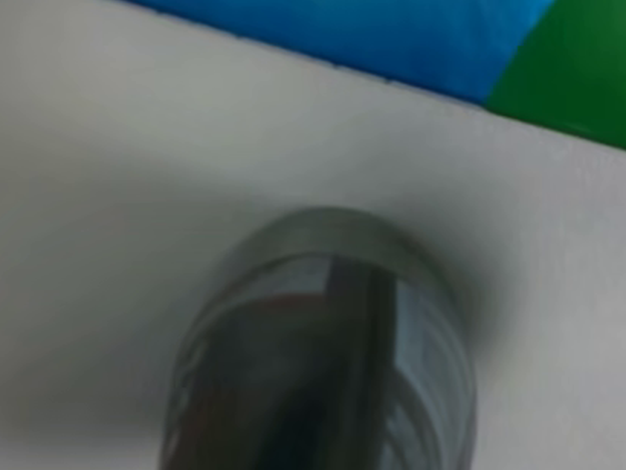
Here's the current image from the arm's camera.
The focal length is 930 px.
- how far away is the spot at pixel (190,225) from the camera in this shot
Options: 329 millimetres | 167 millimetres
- 167 millimetres
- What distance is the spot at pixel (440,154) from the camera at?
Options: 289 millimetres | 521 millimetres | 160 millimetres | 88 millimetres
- 160 millimetres
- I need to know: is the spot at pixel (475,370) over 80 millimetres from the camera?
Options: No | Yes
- Yes
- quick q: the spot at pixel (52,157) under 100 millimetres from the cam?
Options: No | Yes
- No
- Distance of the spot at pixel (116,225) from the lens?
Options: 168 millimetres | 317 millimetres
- 168 millimetres
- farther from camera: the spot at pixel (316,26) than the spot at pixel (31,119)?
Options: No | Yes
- No
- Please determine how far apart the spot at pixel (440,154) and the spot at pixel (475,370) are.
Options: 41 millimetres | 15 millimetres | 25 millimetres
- 41 millimetres
